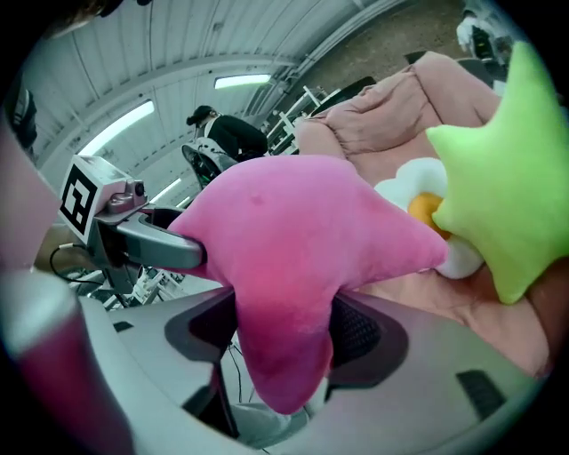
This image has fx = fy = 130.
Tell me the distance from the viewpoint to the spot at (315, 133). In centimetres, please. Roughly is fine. 43 cm or so.
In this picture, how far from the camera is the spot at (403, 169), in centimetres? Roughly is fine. I'd say 30 cm.
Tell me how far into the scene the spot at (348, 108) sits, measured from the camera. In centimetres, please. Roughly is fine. I'd say 35 cm.
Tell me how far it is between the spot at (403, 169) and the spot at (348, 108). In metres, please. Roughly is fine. Somewhere around 0.27 m.
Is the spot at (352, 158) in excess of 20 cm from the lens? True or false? true
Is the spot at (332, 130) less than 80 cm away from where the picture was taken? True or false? true
